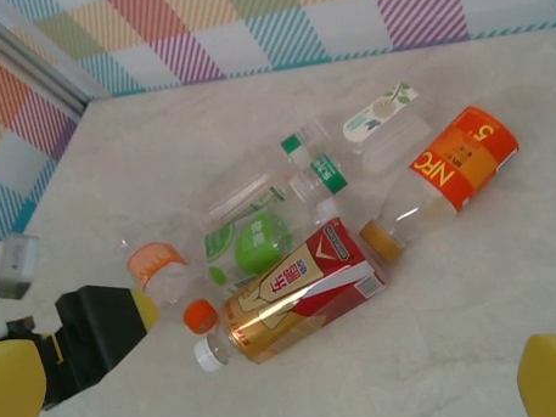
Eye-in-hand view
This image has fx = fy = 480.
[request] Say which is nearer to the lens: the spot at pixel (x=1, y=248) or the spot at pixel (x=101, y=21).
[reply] the spot at pixel (x=1, y=248)
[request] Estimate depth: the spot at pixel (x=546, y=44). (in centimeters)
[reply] 47.1cm
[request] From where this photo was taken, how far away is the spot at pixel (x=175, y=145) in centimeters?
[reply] 67.3cm
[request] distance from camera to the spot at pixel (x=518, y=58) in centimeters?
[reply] 47.8cm
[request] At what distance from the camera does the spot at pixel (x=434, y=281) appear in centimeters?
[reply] 41.7cm
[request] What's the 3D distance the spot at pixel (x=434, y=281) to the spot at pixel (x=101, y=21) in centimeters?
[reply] 57.4cm
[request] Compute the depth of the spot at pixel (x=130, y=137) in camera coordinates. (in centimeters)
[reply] 73.4cm
